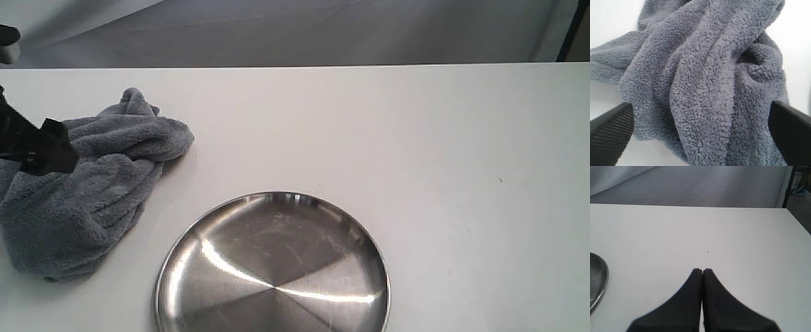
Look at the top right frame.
**Question:** Can you tell if the towel located at (704, 69) is closer to the camera than the surface at (601, 98)?
**Answer:** Yep

**Question:** distance the towel located at (704, 69) and the surface at (637, 95)
(in centimetres) No need to be exact. Write numbers in words.
**Answer:** Eight centimetres

**Question:** Of the surface at (617, 35) and the surface at (637, 95), which sits deeper in the scene?
**Answer:** The surface at (617, 35)

**Question:** quick q: the surface at (645, 146) under 15 centimetres from the cam?
**Answer:** Nope

